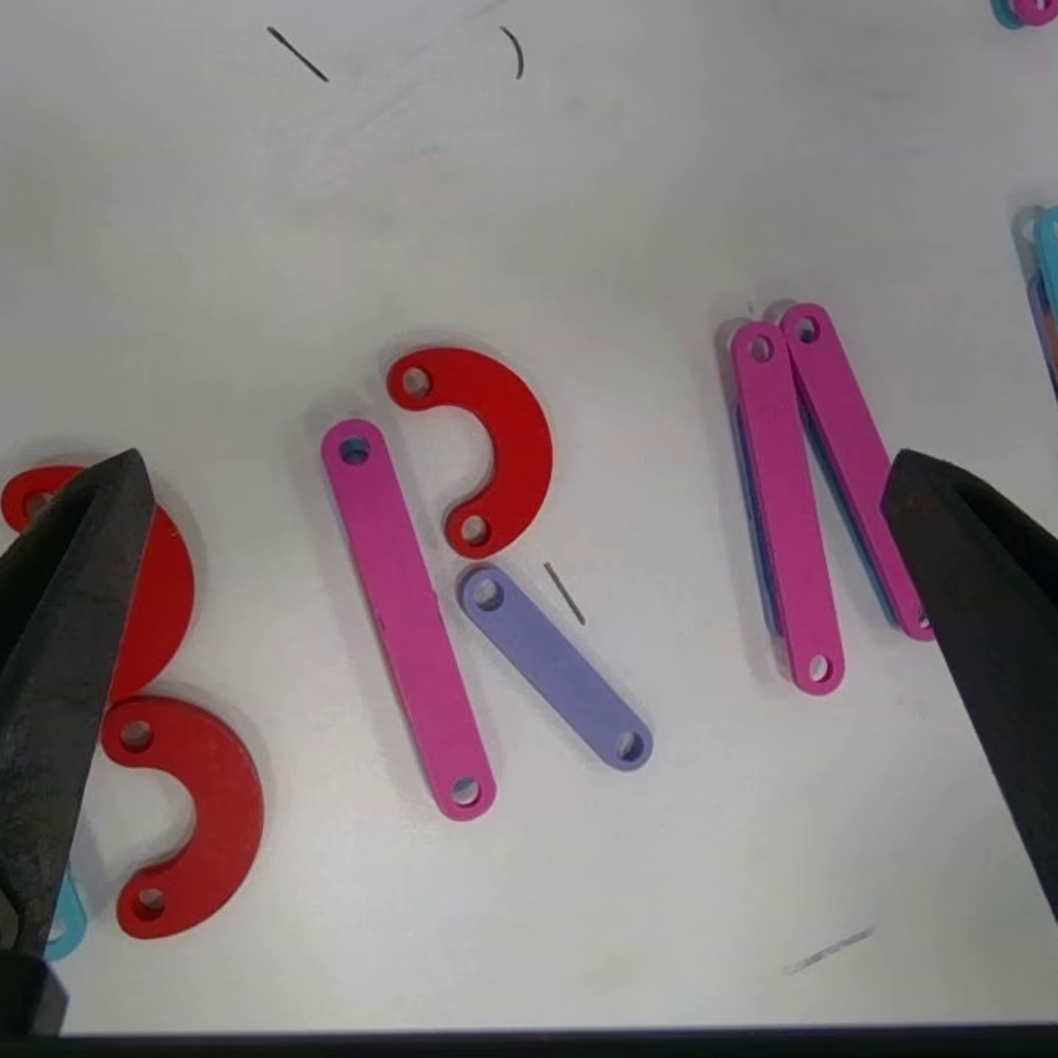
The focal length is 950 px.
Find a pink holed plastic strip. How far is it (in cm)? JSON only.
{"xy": [384, 548], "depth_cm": 29.2}
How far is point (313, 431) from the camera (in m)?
0.297
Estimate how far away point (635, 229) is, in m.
0.323
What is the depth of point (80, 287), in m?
0.280
